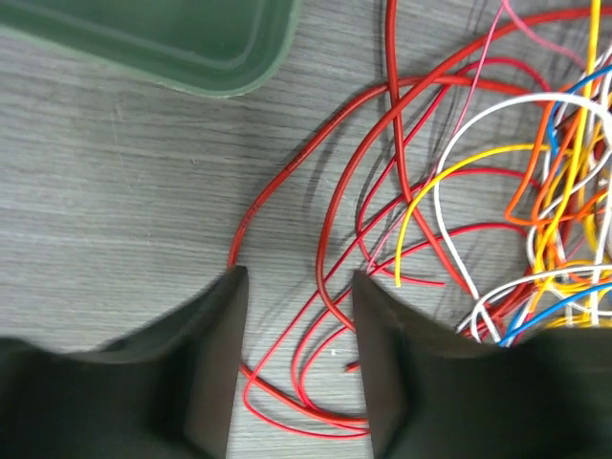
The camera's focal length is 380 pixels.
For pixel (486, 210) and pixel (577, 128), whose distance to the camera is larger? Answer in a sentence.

Pixel (486, 210) is further.

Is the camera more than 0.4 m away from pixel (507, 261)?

Nope

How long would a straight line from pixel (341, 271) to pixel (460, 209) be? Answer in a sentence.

They're about 0.058 m apart.

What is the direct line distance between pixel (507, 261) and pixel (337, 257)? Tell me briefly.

Looks like 0.086 m.

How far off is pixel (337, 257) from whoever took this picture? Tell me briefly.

About 0.163 m from the camera.

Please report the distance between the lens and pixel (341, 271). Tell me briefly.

Roughly 0.166 m from the viewpoint.

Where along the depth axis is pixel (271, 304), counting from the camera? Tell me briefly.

Looks like 0.167 m.

